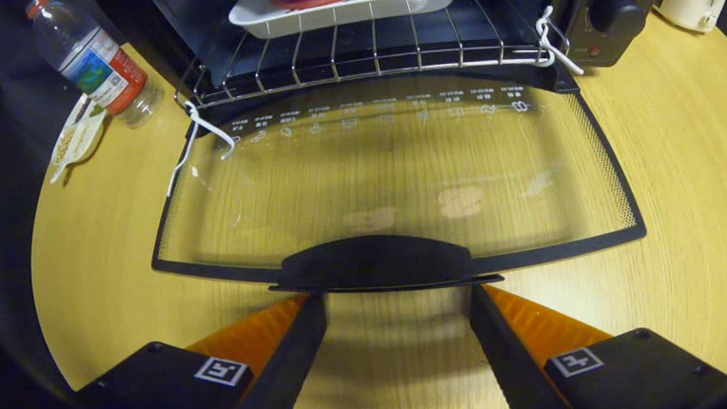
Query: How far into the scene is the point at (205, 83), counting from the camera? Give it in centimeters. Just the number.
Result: 19.4
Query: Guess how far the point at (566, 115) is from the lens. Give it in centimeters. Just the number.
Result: 17.4
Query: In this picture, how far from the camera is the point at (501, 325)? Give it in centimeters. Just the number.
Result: 10.5
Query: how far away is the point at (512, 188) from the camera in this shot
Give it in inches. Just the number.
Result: 6.7
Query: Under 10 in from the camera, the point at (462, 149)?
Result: Yes
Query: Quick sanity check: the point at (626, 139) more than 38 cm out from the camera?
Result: No
